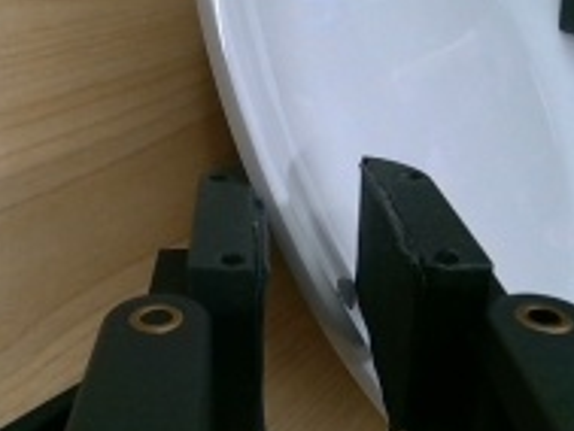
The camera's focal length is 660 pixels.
> Camera distance of point (19, 107)?
12.5 cm.
> Tell me if point (56, 271) is nearer to the camera than 19 cm.
Yes.
> Based on this photo, what's the distance between point (56, 271) and point (147, 268)?
1.9 cm.
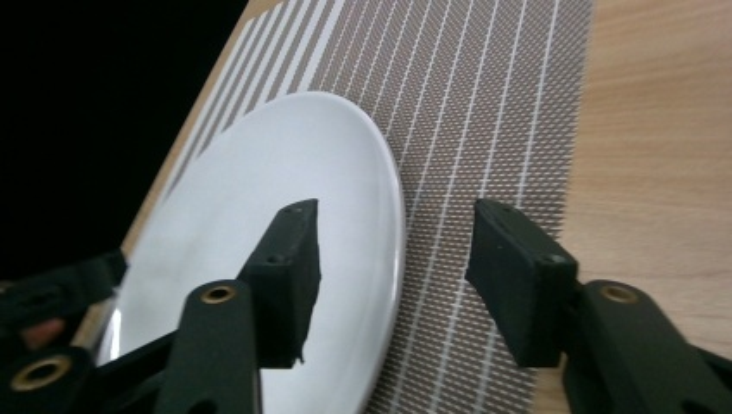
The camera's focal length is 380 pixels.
> Camera distance of point (565, 50)?
13.0 cm.
> Tell me if point (147, 230) is nearer to the camera than 10 cm.
No.
> Based on this photo, what's the distance between point (147, 230) and point (418, 380)?
20.5 cm.
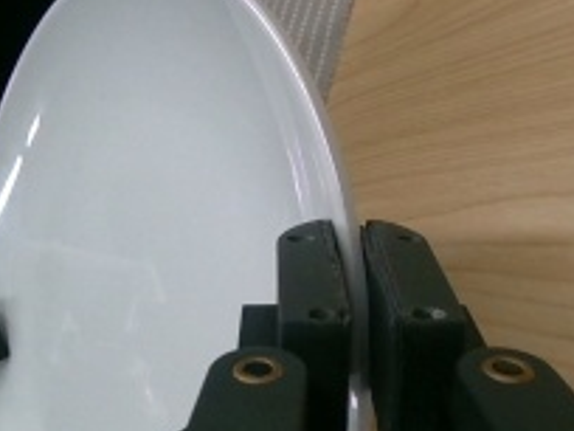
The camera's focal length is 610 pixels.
> Camera distance of point (212, 215)?
16.9 cm.
> Tell me if point (91, 263) is nearer to the camera than 40 cm.
Yes.
> Based on this photo, what's the distance between point (91, 263) and point (550, 387)?
17.5 cm.
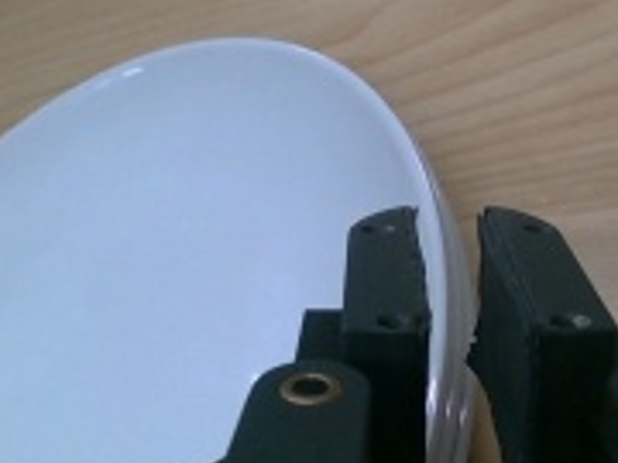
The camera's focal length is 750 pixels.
> Camera distance of point (94, 262)?
21.1 cm.
> Tell me if point (461, 84) is nearer to the camera than 10 cm.
No.
> Based on this photo, what's the distance between point (94, 262) and point (475, 149)?
10.7 cm.
